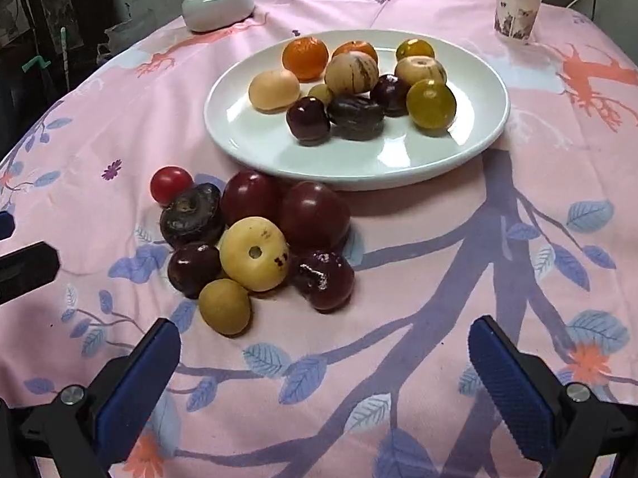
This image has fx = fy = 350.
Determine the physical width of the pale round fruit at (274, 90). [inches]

1.9in

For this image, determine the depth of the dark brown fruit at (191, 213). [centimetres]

20.8cm

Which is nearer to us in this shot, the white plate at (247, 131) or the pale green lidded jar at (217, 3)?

the white plate

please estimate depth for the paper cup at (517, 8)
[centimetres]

34.2cm

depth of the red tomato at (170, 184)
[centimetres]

22.5cm

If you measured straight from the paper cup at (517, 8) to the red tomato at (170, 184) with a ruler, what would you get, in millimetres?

460mm

